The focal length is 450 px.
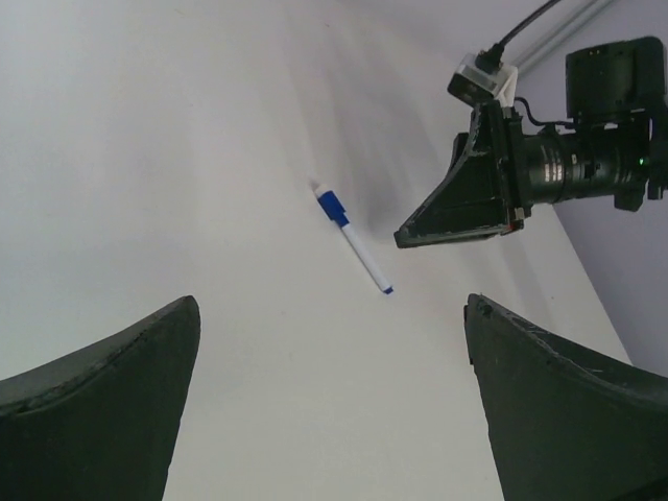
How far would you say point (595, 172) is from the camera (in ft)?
1.138

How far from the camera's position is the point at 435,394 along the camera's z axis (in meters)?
0.374

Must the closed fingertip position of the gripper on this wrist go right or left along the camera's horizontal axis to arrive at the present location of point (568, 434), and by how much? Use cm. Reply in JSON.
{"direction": "right", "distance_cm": 4.4}

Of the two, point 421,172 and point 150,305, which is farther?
point 421,172

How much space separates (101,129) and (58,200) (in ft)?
0.214

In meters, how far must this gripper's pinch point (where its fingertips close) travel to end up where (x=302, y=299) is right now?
0.189

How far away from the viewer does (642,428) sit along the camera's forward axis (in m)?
0.063

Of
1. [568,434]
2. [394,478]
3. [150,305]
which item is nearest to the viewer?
[568,434]

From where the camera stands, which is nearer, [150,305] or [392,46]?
[150,305]

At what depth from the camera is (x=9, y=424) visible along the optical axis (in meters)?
0.063

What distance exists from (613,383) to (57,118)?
0.323m

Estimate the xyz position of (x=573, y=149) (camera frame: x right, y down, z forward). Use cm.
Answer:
(18.7, -7.8, 34.6)

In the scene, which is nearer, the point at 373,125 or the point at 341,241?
the point at 341,241

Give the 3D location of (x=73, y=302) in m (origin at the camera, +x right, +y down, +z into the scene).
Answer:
(-0.139, 0.028, 0.239)

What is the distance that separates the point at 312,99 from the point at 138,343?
1.343 feet

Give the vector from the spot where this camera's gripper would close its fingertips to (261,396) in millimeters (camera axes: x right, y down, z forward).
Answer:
(-45, 72, 130)

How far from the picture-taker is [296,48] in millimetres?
501

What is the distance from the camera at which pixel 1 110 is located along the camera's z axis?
0.264 metres

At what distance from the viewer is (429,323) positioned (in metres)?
0.413

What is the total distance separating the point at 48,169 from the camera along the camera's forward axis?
0.265 m

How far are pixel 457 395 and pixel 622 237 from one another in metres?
0.530

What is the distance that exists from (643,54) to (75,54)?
410mm

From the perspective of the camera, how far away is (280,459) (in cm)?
26.7

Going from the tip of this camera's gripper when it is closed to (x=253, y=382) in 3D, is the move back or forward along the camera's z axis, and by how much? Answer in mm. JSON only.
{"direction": "forward", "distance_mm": 130}

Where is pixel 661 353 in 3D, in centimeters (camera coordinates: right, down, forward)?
(50.9, 16.0, 68.6)

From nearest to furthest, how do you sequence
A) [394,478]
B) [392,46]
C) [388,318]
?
[394,478] < [388,318] < [392,46]

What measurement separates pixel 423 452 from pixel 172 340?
272 millimetres
